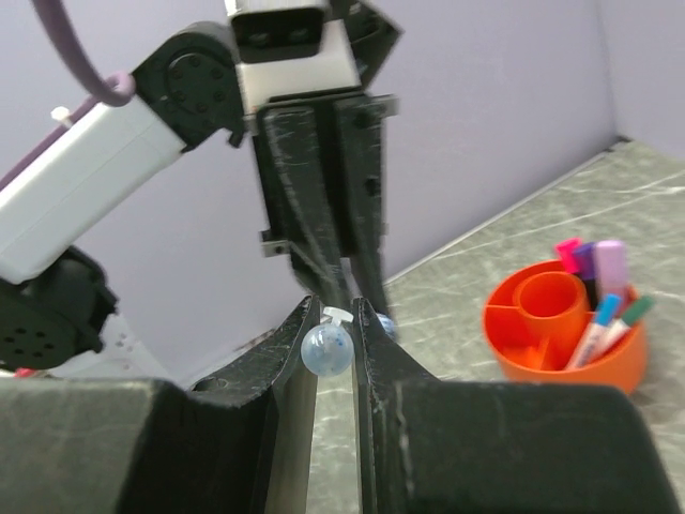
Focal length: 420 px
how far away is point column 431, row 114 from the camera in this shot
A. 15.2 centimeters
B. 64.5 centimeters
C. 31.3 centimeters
B
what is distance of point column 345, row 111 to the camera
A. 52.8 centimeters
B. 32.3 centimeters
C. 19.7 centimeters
C
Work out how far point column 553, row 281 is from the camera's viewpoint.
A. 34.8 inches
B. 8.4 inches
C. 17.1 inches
C
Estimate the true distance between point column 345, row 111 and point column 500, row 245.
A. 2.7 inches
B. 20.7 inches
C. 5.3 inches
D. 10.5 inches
B
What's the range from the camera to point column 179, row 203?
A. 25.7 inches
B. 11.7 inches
A
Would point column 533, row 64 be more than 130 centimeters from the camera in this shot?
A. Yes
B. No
B
